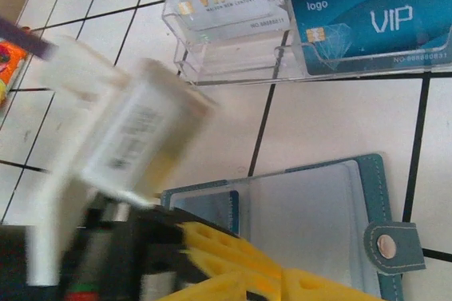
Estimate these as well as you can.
Input: Which way should the camera pan to push the card holder at [307, 216] out of the frame as quickly as possible: right or left?
Output: left
Input: Suppose the robot wants the card holder at [307, 216] to leave its view as fast as possible. Should it rotate the camera right or left?
Output: left
Input: To drag the blue card at [378, 21] toward the centre of the photo, which way should it be pulled, right or left?
Output: left
